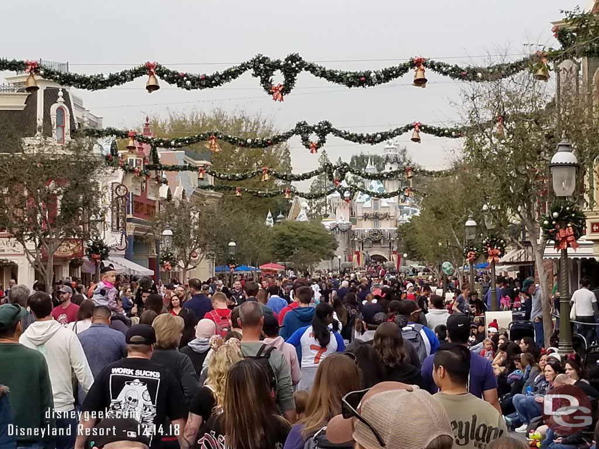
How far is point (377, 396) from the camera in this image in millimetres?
3328

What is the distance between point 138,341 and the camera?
281 inches

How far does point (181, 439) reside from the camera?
278 inches

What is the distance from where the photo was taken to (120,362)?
23.2ft

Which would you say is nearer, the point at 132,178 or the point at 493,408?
the point at 493,408

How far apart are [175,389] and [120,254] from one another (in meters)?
51.2

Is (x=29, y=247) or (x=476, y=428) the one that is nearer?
(x=476, y=428)

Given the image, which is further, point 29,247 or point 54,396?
point 29,247

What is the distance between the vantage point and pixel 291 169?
77438 mm

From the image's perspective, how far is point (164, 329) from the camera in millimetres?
8477

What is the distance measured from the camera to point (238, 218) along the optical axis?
64500 mm

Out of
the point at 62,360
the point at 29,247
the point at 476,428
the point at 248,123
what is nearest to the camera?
the point at 476,428

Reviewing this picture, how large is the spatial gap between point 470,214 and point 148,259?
38.3 metres

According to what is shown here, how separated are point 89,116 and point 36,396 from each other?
52.2 meters

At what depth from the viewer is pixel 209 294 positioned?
22797 millimetres

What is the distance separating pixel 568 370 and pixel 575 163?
3924 mm

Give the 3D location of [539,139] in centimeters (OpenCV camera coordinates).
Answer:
(528, -188, 2192)

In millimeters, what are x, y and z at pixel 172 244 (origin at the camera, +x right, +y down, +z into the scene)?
(-6884, 1065, 54031)

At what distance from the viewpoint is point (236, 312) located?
1058 cm

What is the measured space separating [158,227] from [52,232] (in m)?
25.3

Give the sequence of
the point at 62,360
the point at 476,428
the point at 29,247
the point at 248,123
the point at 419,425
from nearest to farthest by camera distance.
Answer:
the point at 419,425
the point at 476,428
the point at 62,360
the point at 29,247
the point at 248,123

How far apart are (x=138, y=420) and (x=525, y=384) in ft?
26.4

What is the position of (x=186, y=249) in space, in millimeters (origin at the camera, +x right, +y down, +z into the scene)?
(-6633, 1491, 58250)
